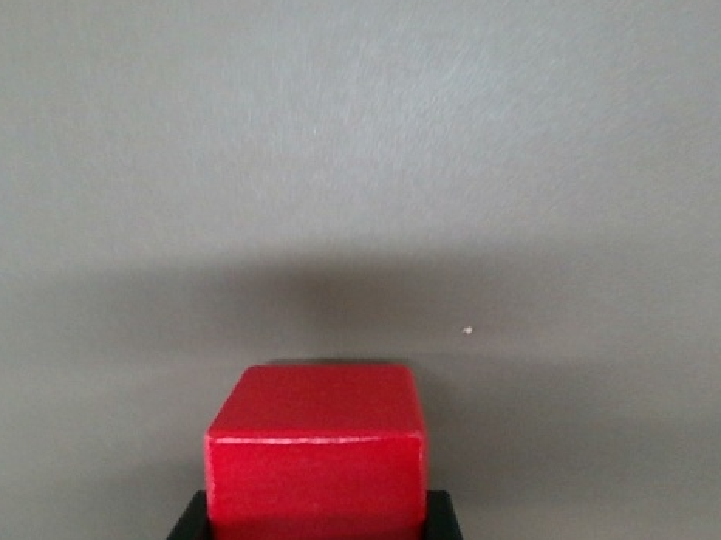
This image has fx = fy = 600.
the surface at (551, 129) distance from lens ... 0.184 meters
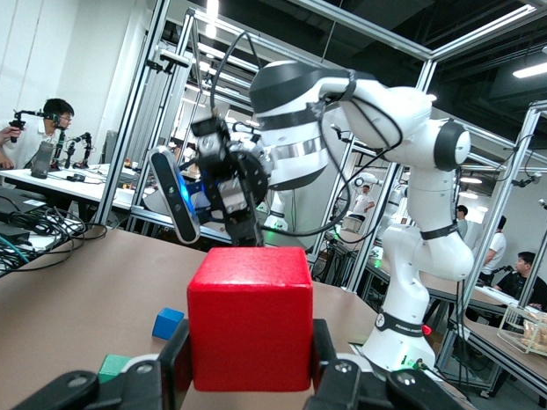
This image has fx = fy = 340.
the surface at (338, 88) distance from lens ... 0.529 meters
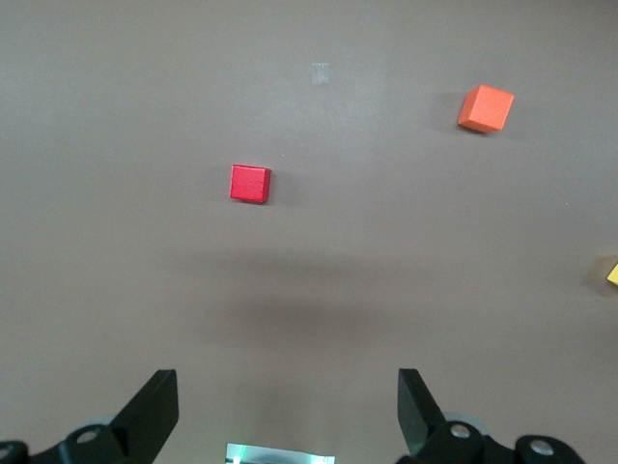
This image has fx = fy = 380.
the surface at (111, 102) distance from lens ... 0.571 meters
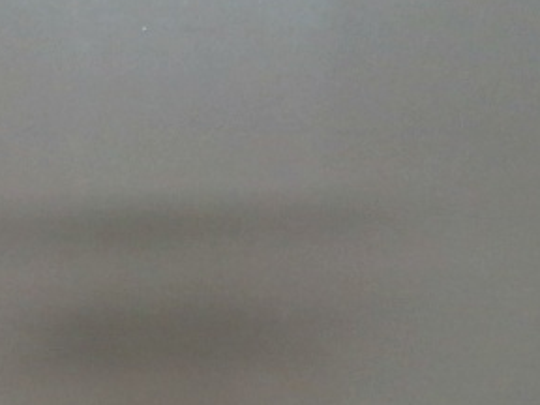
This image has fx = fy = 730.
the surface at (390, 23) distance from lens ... 0.547 meters
